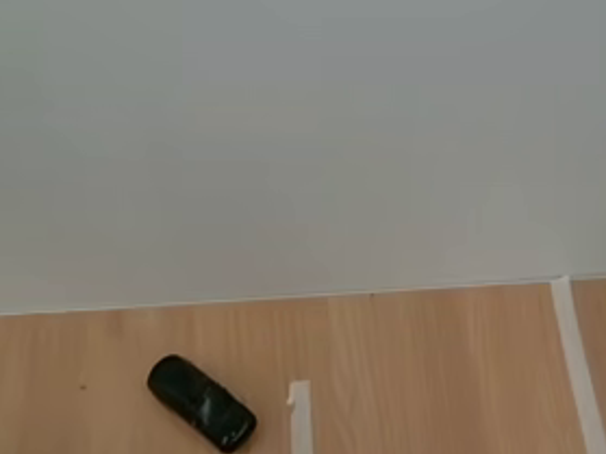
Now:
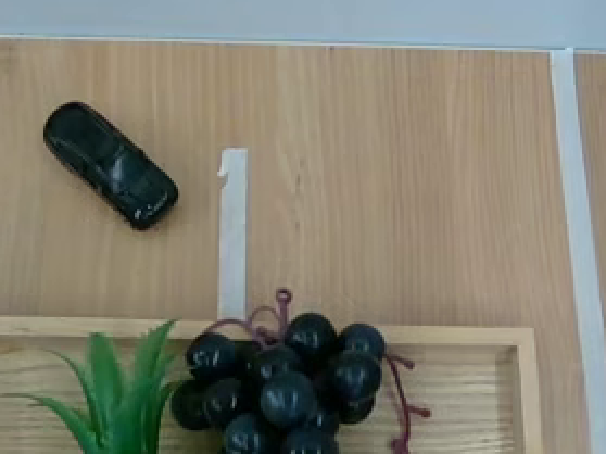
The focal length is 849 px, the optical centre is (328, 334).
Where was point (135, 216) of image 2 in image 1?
[223, 442]
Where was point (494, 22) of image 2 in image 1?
[499, 264]
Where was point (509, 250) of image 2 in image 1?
[533, 447]
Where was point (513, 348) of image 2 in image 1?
out of view
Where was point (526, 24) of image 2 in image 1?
[526, 263]
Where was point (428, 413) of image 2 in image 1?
out of view
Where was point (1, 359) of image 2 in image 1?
out of view
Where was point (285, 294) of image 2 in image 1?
out of view
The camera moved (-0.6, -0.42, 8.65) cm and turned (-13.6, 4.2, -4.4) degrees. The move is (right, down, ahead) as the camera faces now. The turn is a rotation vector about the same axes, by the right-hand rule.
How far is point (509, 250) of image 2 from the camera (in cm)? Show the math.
Same point in image 1: (533, 447)
Lens distortion: small
Without the rotation = (533, 447) rotated by (13.6, -4.2, 4.4) degrees = (466, 257)
Disparity in x = 466 − 509 = -43 px
Pixels from centre = 466 − 328 = 138 px
Depth = (focal length × move right − pixels from centre × move ahead) / disparity = (849 × (-0.6) − 138 × 8.65) / (-43) = (-509.4 − 1193.7) / (-43) = -1703.1 / (-43) = 39.6 cm
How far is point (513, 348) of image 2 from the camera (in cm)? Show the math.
Same point in image 1: out of view, so can't triangulate
Depth by eye ≈ 36.7 cm
